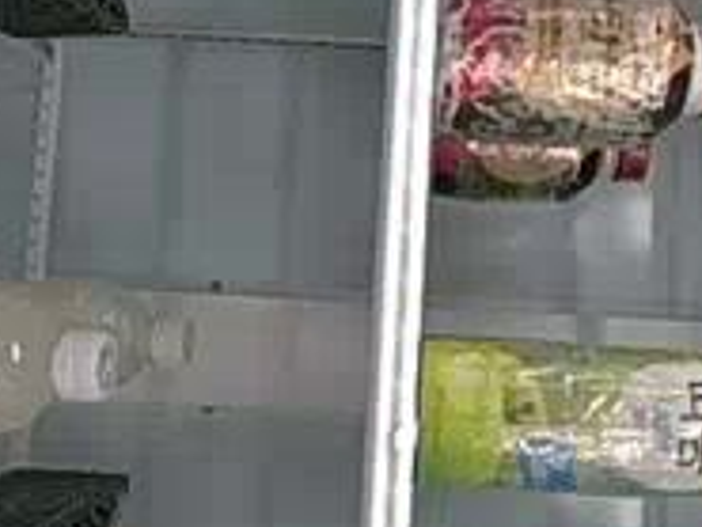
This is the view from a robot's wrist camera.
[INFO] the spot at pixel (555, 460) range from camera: 29.8 centimeters
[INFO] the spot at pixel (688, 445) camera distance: 29.0 centimeters
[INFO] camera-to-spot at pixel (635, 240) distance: 62.0 centimeters
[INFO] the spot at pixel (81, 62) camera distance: 65.3 centimeters
